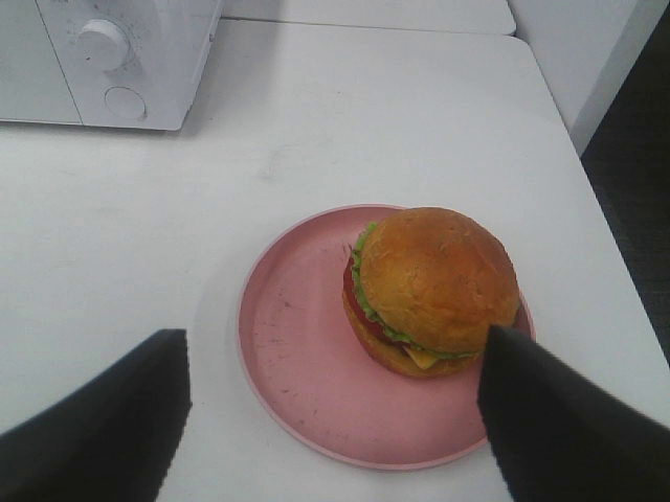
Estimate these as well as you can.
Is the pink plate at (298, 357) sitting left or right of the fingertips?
left
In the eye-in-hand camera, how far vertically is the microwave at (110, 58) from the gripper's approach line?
0.051 meters up
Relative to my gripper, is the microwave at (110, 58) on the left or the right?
left
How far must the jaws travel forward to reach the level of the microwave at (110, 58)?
0.355 meters
